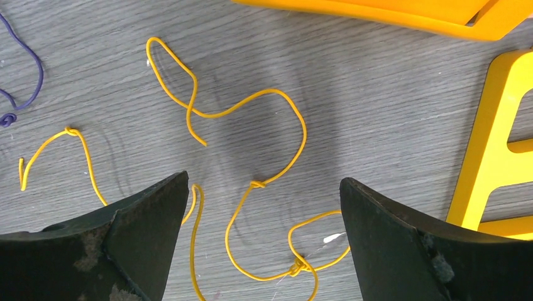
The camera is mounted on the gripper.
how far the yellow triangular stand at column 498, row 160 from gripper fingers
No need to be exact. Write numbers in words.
Thirteen centimetres.
